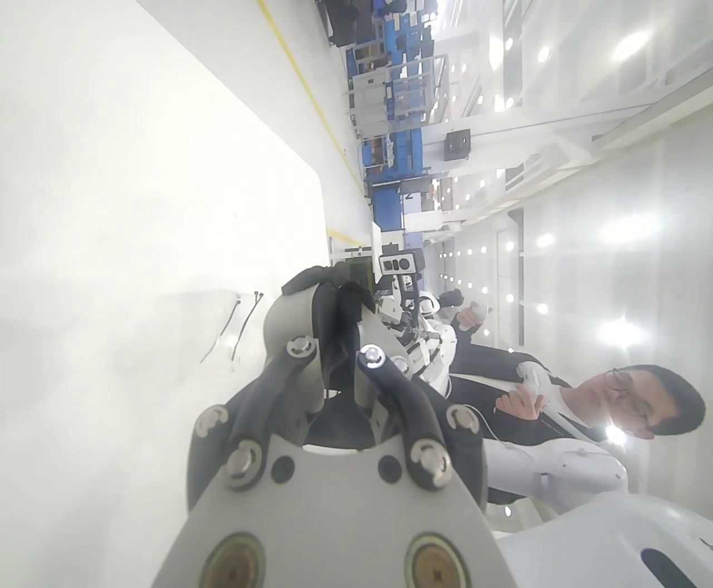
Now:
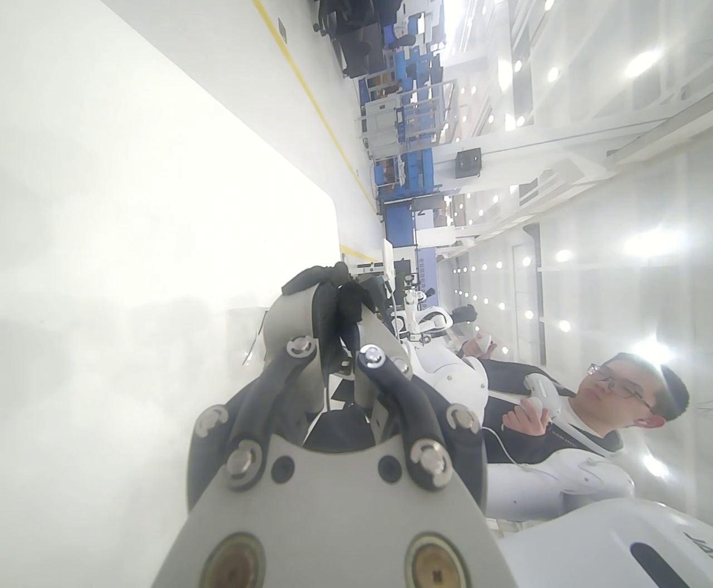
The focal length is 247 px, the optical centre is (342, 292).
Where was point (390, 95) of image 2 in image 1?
[379, 68]
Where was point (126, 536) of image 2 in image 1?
out of view
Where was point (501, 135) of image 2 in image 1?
[490, 116]
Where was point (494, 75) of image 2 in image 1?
[485, 52]
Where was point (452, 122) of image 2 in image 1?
[441, 101]
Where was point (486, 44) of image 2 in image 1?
[478, 17]
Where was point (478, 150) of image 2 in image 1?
[467, 132]
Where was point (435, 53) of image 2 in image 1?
[426, 25]
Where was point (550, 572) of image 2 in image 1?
[557, 581]
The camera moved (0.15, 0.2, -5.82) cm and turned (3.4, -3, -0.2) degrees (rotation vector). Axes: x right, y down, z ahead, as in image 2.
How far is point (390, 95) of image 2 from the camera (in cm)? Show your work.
Match in image 1: (379, 68)
Lens distortion: small
Corrected for the turn = (379, 68) rotated by (-3.4, 3, 0.2) degrees = (391, 92)
Parallax in y = 92 - 95 = -3 px, too small to triangulate
Depth ≈ 488.0 cm
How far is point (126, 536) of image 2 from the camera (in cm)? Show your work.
Match in image 1: out of view, so can't triangulate
Depth ≈ 20.3 cm
